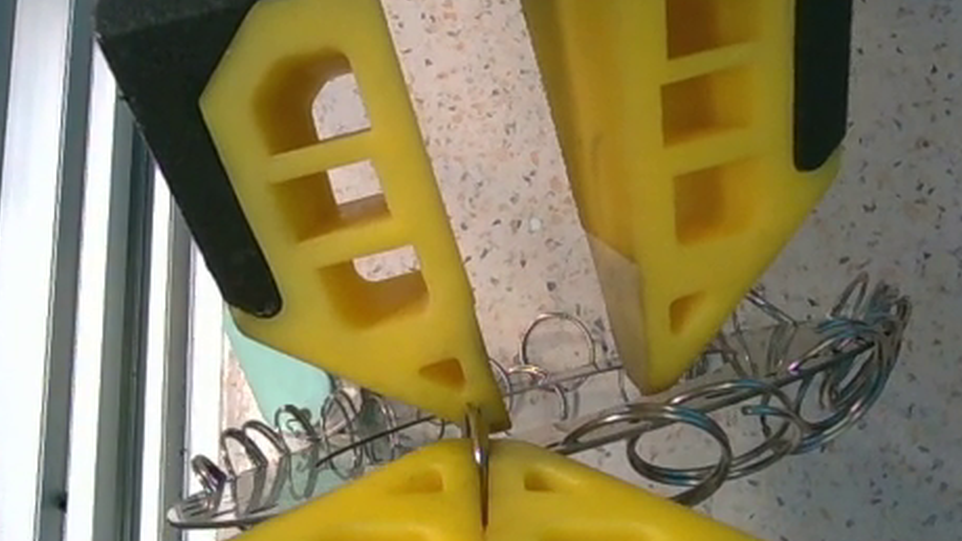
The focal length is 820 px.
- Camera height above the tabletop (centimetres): 25
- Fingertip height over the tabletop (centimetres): 15
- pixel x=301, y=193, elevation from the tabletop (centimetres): 16
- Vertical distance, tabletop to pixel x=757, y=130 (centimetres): 15
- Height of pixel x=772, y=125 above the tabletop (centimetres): 15
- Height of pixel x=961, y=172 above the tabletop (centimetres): 0
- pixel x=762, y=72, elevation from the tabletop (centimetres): 16
